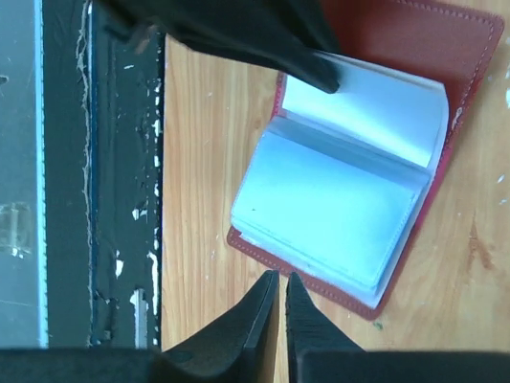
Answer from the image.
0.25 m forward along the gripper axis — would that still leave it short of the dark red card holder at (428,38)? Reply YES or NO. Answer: NO
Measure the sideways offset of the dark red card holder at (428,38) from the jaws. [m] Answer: 0.071 m to the right
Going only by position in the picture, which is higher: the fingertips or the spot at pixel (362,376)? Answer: the fingertips
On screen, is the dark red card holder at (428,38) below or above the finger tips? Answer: above
